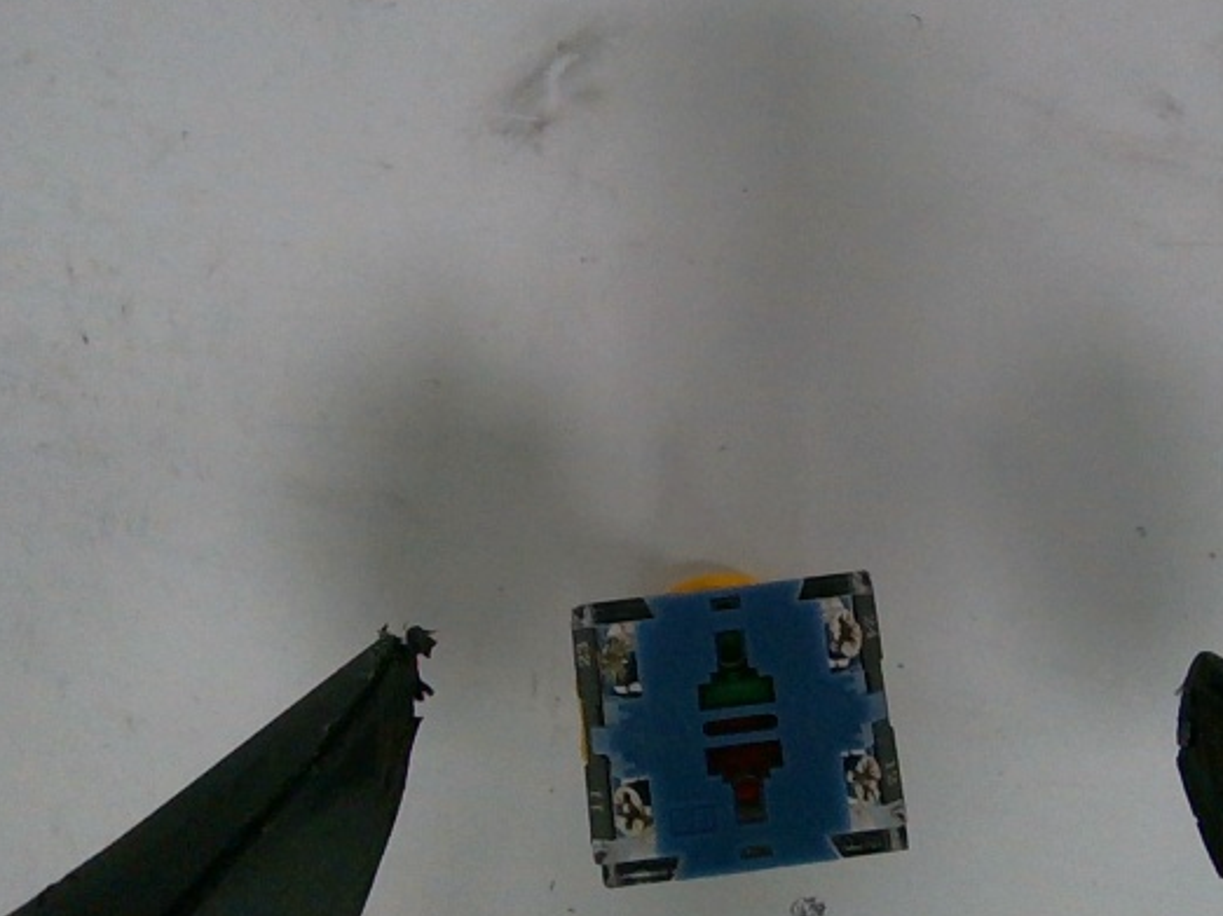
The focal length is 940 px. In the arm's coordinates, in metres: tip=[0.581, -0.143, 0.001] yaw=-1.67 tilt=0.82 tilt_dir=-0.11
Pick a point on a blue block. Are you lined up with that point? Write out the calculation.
Blue block: at (741, 725)
Spot straight below the gripper: (786, 643)
Offset right in the picture ~ -0.005 m
Offset up in the picture ~ -0.009 m
Picture right, in the arm's axes = (cos(yaw), sin(yaw)) = (cos(-1.67), sin(-1.67)) = (-0.099, -0.995)
Picture up, in the arm's axes = (-sin(yaw), cos(yaw)) = (0.995, -0.099)
Move = offset right * picture right + offset up * picture up = -0.005 * (-0.099, -0.995) + (-0.009) * (0.995, -0.099) = (-0.008, 0.006) m
Goal = tip + move = (0.581, -0.143) + (-0.008, 0.006) = (0.573, -0.137) m
Distance to move = sqrt((-0.008)**2 + 0.006**2) = 0.010 m
Lined up (within 0.02 m)? 0.010 < 0.02, so yes
